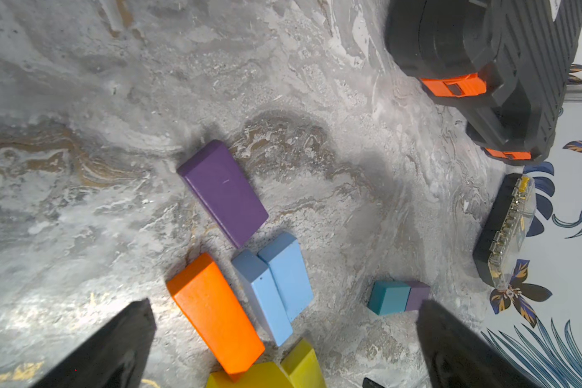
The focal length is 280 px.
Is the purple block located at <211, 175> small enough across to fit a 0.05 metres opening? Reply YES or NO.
YES.
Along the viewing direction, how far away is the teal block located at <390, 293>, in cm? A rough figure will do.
31 centimetres.
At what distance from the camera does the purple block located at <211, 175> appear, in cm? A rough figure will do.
I'd say 16 centimetres.
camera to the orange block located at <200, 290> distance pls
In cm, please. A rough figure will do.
17 centimetres, roughly.
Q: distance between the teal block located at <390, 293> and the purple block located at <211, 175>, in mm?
~254 millimetres
